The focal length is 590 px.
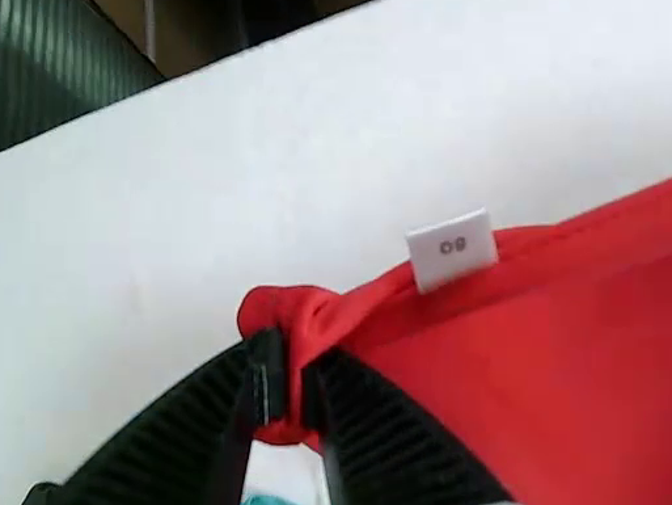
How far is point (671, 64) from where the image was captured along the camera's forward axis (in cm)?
31.0

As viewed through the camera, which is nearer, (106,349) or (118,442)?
(118,442)

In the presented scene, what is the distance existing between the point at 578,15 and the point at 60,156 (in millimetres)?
327

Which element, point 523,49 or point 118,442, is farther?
point 523,49

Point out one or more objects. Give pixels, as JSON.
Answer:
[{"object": "red shirt", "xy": [554, 369]}, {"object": "small white tag", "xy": [451, 249]}]

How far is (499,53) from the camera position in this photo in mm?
335

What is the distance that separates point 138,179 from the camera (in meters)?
0.372

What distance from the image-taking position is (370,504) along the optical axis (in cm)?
8.4

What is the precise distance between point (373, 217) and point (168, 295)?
0.420ft

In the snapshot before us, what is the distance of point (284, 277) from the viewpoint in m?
0.327

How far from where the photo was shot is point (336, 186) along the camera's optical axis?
33.5 centimetres

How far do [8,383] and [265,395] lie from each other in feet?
0.993

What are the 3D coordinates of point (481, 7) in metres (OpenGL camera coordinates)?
(0.082, 0.139, -0.346)

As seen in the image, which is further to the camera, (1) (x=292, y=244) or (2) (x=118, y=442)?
(1) (x=292, y=244)

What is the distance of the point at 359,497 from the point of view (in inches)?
3.38

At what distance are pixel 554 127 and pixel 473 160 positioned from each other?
43 millimetres

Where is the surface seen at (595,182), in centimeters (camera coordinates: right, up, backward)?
(12.7, 3.4, -30.1)

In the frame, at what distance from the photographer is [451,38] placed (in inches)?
13.58
